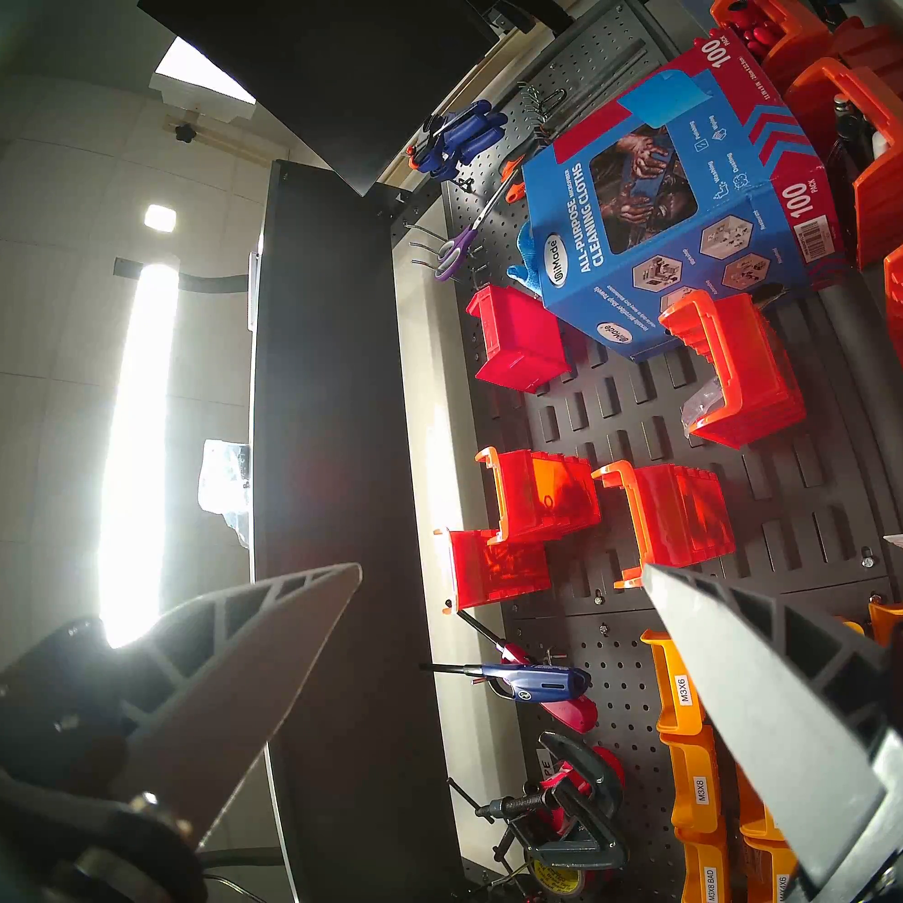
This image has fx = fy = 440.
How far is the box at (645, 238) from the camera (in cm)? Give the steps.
Physical span ≈ 23.4 cm
Edge pixels: (544, 306), (804, 134)
Span in the image = √((804 − 544)² + (306 − 134)²) = 312 px
Distance from the camera = focal length × physical span / span in the image = 440 × 23.4 / 312 = 33.0 cm
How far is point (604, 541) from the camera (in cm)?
55.4
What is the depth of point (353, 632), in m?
0.68
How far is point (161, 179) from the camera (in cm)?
178.1
